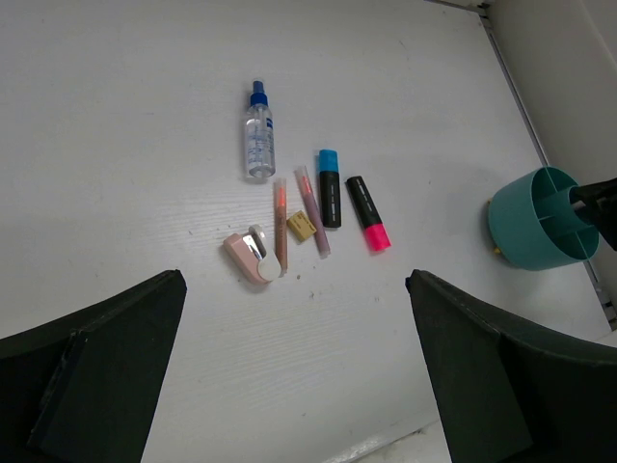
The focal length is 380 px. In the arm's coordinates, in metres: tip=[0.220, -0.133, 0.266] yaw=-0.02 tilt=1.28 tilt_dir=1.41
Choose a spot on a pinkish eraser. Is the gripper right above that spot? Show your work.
Pinkish eraser: pixel (249, 257)
Going straight down, the gripper lands at: (201, 339)
Offset right in the picture ~ 0.038 m
Offset up in the picture ~ 0.084 m
Picture right, in the arm's axes = (cos(yaw), sin(yaw)) = (cos(-0.02), sin(-0.02)) = (1.000, -0.020)
Picture up, in the arm's axes = (-sin(yaw), cos(yaw)) = (0.020, 1.000)
Move = offset right * picture right + offset up * picture up = 0.038 * (1.000, -0.020) + 0.084 * (0.020, 1.000) = (0.040, 0.083) m
New position = tip + move = (0.220, -0.133) + (0.040, 0.083) = (0.260, -0.050) m
Distance to move = sqrt(0.040**2 + 0.083**2) = 0.092 m
Lined up (within 0.02 m)? 0.092 >= 0.02, so no
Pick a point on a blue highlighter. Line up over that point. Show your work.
Blue highlighter: pixel (330, 186)
Going straight down, the gripper lands at: (201, 339)
Offset right in the picture ~ 0.141 m
Offset up in the picture ~ 0.192 m
Picture right, in the arm's axes = (cos(yaw), sin(yaw)) = (cos(-0.02), sin(-0.02)) = (1.000, -0.020)
Picture up, in the arm's axes = (-sin(yaw), cos(yaw)) = (0.020, 1.000)
Move = offset right * picture right + offset up * picture up = 0.141 * (1.000, -0.020) + 0.192 * (0.020, 1.000) = (0.145, 0.189) m
New position = tip + move = (0.220, -0.133) + (0.145, 0.189) = (0.365, 0.056) m
Distance to move = sqrt(0.145**2 + 0.189**2) = 0.238 m
Lined up before moving (within 0.02 m)? 0.238 >= 0.02, so no
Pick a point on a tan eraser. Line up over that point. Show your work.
Tan eraser: pixel (301, 226)
Going straight down, the gripper lands at: (201, 339)
Offset right in the picture ~ 0.102 m
Offset up in the picture ~ 0.133 m
Picture right, in the arm's axes = (cos(yaw), sin(yaw)) = (cos(-0.02), sin(-0.02)) = (1.000, -0.020)
Picture up, in the arm's axes = (-sin(yaw), cos(yaw)) = (0.020, 1.000)
Move = offset right * picture right + offset up * picture up = 0.102 * (1.000, -0.020) + 0.133 * (0.020, 1.000) = (0.105, 0.131) m
New position = tip + move = (0.220, -0.133) + (0.105, 0.131) = (0.325, -0.002) m
Distance to move = sqrt(0.105**2 + 0.131**2) = 0.168 m
Lined up before moving (within 0.02 m)? 0.168 >= 0.02, so no
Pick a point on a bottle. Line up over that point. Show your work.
Bottle: pixel (258, 142)
Going straight down, the gripper lands at: (201, 339)
Offset right in the picture ~ 0.042 m
Offset up in the picture ~ 0.222 m
Picture right, in the arm's axes = (cos(yaw), sin(yaw)) = (cos(-0.02), sin(-0.02)) = (1.000, -0.020)
Picture up, in the arm's axes = (-sin(yaw), cos(yaw)) = (0.020, 1.000)
Move = offset right * picture right + offset up * picture up = 0.042 * (1.000, -0.020) + 0.222 * (0.020, 1.000) = (0.046, 0.221) m
New position = tip + move = (0.220, -0.133) + (0.046, 0.221) = (0.266, 0.088) m
Distance to move = sqrt(0.046**2 + 0.221**2) = 0.226 m
Lined up before moving (within 0.02 m)? 0.226 >= 0.02, so no
